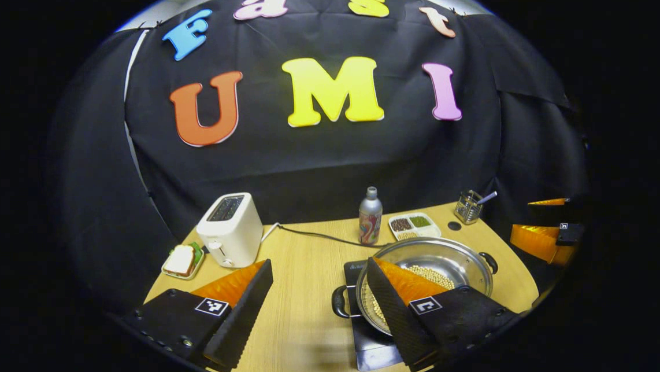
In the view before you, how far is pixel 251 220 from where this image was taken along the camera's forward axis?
0.45 metres

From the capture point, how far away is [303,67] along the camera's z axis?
1.424ft

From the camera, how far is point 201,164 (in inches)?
20.15

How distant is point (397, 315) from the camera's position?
0.07 m

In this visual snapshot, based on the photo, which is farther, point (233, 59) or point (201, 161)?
point (201, 161)

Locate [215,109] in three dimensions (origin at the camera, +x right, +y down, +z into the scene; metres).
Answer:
(-0.352, -0.271, 0.446)

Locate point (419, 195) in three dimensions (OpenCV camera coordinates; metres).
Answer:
(0.363, 0.042, 0.684)

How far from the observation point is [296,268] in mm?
413

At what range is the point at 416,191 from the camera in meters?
0.67

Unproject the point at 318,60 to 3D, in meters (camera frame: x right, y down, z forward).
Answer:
(-0.029, -0.425, 0.433)

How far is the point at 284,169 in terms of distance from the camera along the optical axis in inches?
22.18

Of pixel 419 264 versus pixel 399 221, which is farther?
pixel 399 221

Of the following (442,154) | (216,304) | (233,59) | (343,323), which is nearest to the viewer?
(216,304)

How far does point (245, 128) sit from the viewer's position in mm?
489

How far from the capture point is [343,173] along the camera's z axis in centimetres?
59.7

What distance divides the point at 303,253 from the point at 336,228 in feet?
0.48

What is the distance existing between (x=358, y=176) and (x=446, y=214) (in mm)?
359

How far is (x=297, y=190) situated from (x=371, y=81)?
18.46 inches

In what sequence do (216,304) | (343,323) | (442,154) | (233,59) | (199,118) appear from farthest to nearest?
(442,154), (199,118), (233,59), (343,323), (216,304)

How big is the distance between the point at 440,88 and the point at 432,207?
1.670 feet

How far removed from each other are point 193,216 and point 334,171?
59.7cm

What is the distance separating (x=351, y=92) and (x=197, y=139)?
1.704 feet
